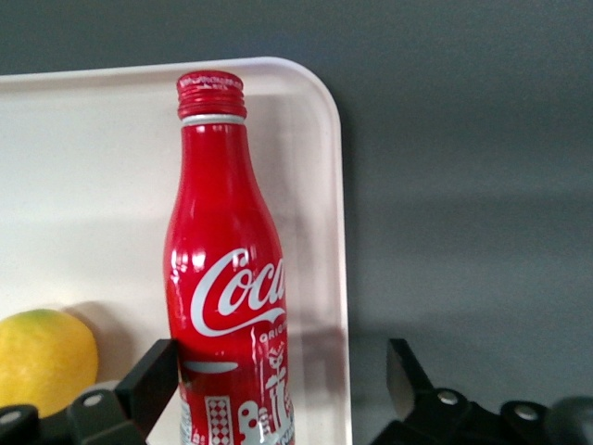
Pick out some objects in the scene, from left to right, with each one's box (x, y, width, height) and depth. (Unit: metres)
white tray: [0, 57, 351, 388], 0.186 m
yellow lemon: [0, 310, 98, 107], 0.159 m
red Coca-Cola bottle: [164, 70, 131, 375], 0.130 m

